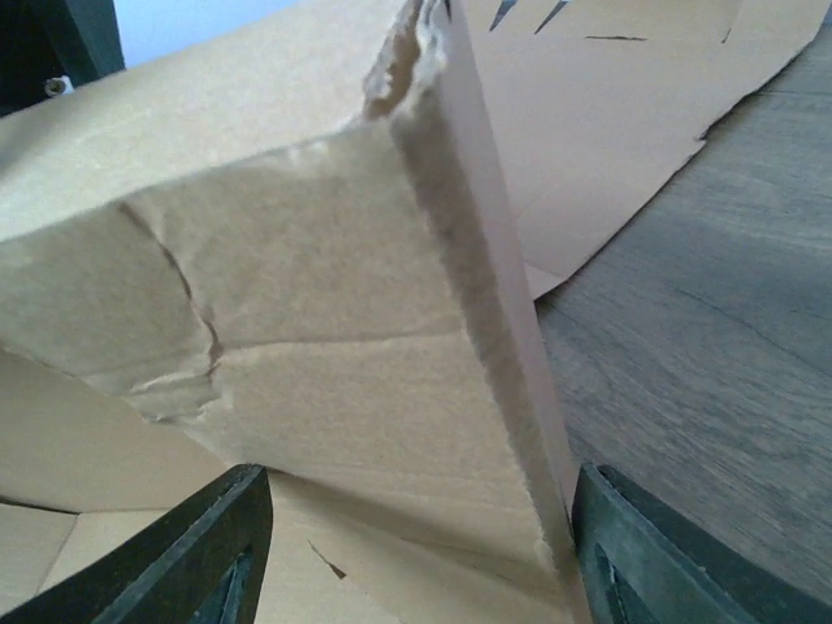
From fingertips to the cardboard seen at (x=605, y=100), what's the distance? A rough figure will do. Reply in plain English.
Around 363 mm, I'd say.

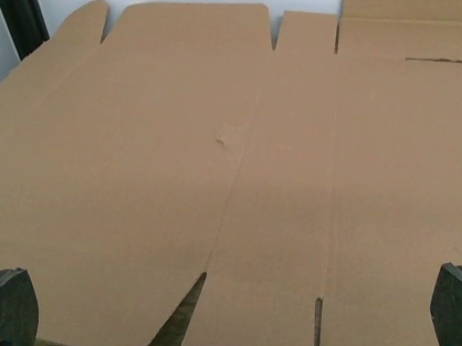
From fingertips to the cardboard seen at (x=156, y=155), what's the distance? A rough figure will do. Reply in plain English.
Around 214 mm, I'd say.

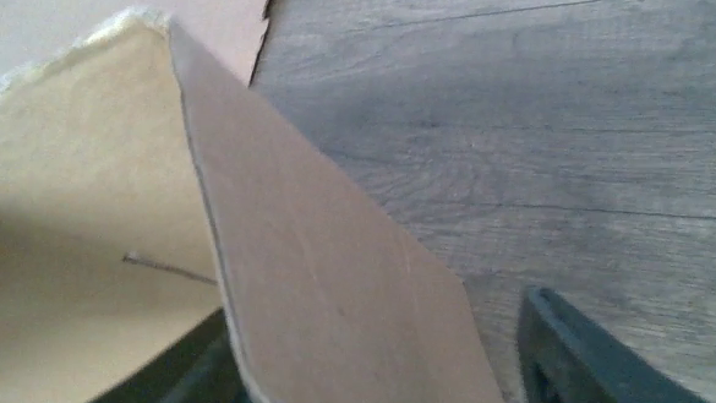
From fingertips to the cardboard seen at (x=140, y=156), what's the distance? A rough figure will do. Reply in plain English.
Around 60 mm, I'd say.

